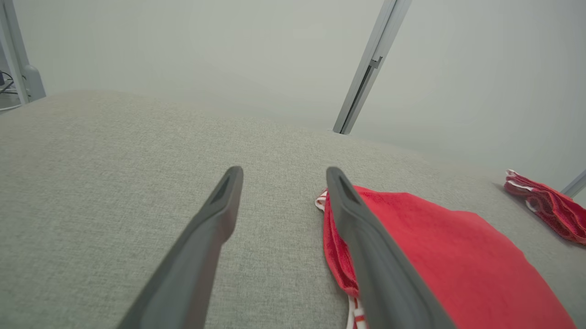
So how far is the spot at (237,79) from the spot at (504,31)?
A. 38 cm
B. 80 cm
B
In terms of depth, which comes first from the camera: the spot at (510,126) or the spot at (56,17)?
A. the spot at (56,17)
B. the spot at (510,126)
A
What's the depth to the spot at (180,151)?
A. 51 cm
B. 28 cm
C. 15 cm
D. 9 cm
B
